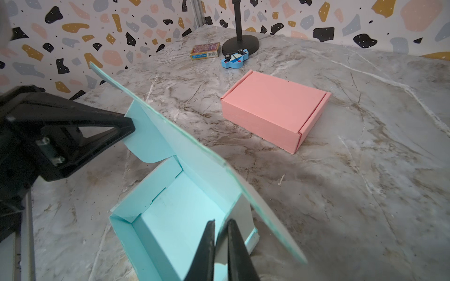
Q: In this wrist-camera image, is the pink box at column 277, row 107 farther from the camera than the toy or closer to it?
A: closer
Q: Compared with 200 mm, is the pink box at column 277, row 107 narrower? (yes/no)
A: yes
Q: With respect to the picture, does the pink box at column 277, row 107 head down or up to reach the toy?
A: up
